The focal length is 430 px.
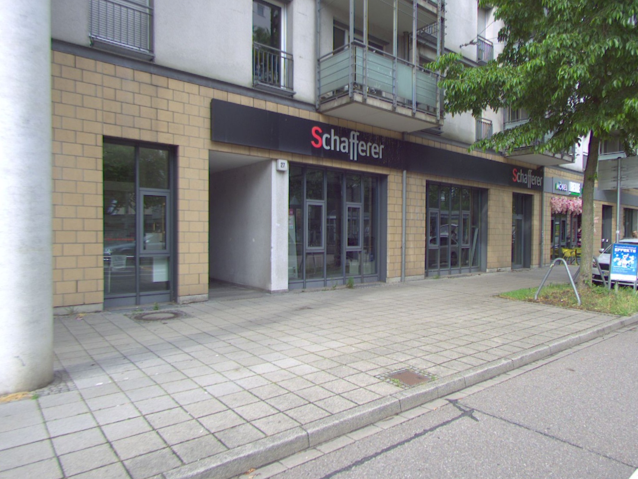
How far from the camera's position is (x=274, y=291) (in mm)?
9830

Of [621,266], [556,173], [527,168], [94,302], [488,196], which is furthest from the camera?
[556,173]

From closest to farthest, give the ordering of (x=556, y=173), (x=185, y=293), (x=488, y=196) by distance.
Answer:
(x=185, y=293) → (x=488, y=196) → (x=556, y=173)

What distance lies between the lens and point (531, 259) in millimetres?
17420

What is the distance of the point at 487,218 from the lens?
15.4m

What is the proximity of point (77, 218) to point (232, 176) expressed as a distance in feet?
14.8

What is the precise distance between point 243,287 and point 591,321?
299 inches

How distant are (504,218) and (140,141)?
12775mm

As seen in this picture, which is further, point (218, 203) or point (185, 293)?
point (218, 203)

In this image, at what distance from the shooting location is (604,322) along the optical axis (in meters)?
6.90

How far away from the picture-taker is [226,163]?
10745 mm

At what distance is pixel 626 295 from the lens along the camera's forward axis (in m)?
9.16

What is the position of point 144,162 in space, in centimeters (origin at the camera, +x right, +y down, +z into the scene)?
(-424, -181, 1068)

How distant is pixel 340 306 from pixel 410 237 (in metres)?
5.06

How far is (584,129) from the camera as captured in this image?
8.67 m

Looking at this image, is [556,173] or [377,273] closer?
[377,273]

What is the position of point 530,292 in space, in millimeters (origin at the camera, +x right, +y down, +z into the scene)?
(4972, 1192, 9786)

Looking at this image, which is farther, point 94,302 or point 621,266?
point 621,266

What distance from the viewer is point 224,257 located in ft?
38.7

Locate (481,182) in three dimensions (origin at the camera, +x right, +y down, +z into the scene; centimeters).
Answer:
(568, -192, 1471)

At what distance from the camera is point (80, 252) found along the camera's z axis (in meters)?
7.46

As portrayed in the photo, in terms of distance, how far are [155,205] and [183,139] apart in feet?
7.90

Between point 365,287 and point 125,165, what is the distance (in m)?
6.81
